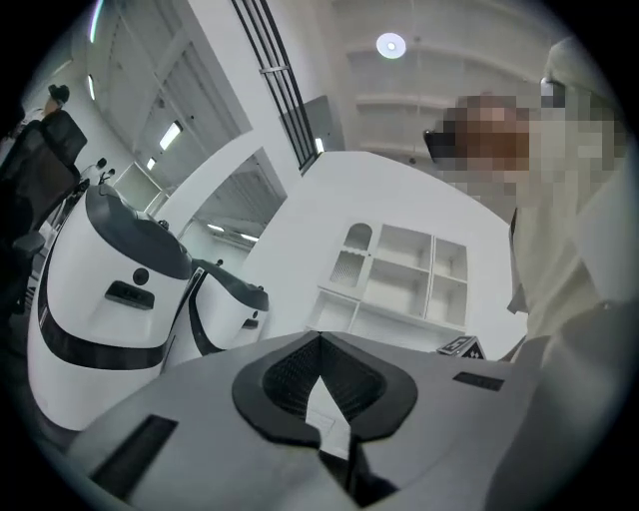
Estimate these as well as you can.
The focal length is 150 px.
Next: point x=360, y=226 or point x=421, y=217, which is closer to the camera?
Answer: point x=360, y=226
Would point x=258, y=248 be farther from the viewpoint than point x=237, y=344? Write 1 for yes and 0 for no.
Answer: 1
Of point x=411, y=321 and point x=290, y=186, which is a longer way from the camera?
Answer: point x=290, y=186
